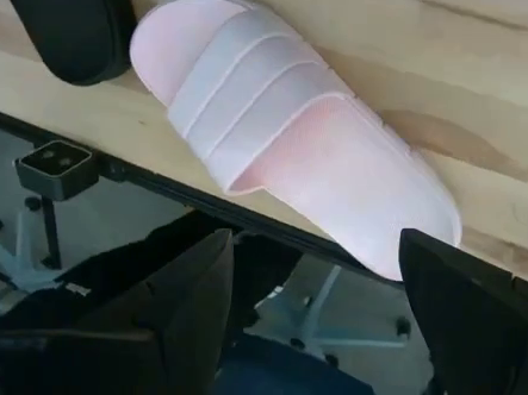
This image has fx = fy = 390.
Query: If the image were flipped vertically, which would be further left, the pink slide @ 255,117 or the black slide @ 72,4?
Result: the black slide
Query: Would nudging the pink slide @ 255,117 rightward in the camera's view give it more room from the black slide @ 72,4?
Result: yes
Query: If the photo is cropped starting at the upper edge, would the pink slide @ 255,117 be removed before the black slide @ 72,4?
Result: no
